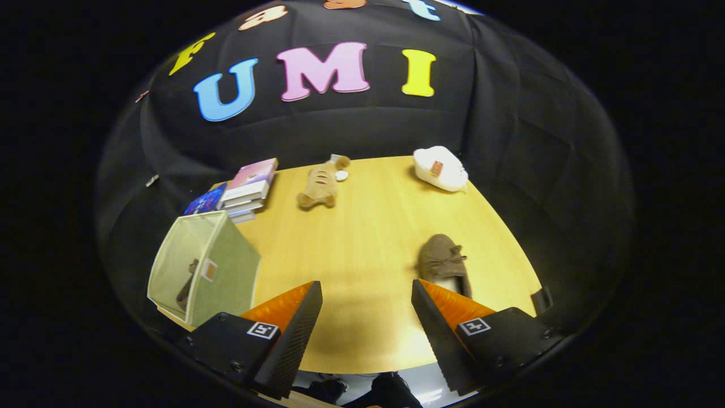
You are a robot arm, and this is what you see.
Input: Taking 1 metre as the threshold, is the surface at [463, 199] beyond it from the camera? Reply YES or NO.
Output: NO
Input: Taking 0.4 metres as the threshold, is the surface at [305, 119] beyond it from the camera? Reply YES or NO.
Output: YES
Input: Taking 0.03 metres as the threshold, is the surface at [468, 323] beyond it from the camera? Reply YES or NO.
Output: YES
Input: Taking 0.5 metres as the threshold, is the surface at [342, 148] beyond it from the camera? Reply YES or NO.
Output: YES
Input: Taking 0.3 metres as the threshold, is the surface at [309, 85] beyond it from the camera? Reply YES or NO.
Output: YES
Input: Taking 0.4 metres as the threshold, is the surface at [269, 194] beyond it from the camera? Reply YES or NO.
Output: YES
